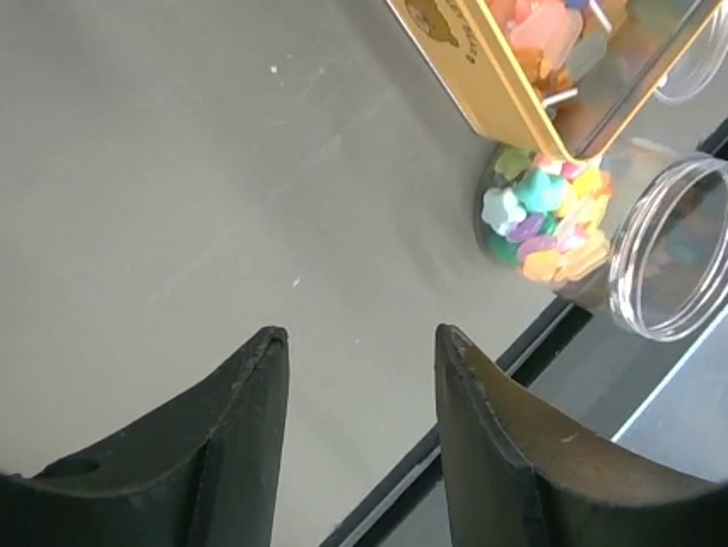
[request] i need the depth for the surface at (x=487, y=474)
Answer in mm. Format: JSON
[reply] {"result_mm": 85}
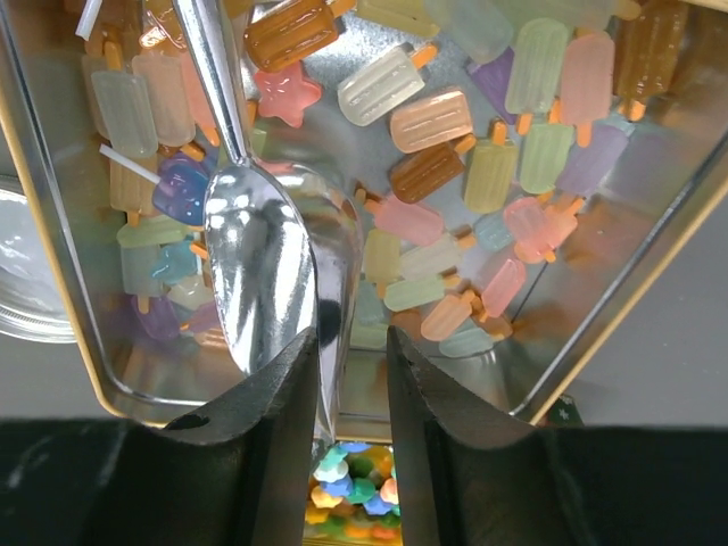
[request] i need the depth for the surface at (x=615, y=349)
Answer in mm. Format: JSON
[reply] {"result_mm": 254}
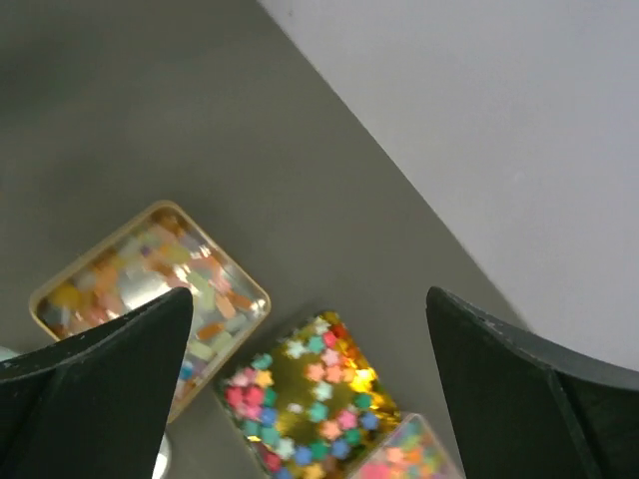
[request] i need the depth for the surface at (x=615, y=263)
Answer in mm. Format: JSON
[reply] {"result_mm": 520}
